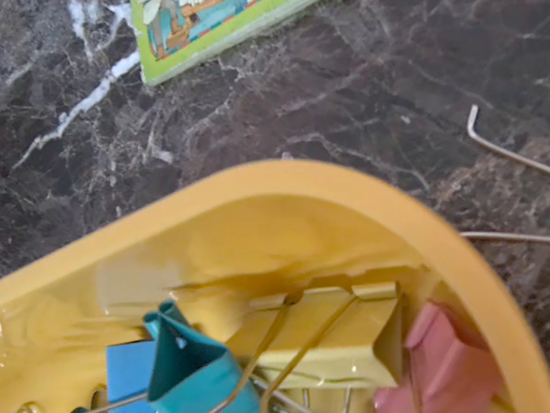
How far apart are pixel 117,38 and pixel 492,36 in real space, point to point? Round it. Tell me briefly.
Answer: Close to 6 inches.
Say how far pixel 466,53 is from pixel 239,108. Round it. Tell me briefly.
Answer: That's roughly 3 inches.
I'd like the distance from the camera to pixel 181,46. Round it. Tell me briefly.
Answer: Its depth is about 8 inches.
